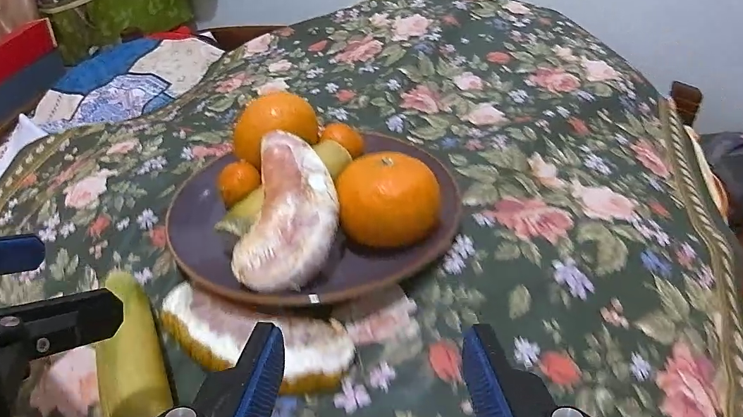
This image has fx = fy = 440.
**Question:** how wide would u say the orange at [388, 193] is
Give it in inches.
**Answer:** Looks like 2.2 inches.

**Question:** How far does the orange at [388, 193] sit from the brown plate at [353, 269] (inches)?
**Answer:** Around 1.8 inches.

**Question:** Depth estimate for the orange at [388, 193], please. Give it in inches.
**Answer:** 9.2 inches or so.

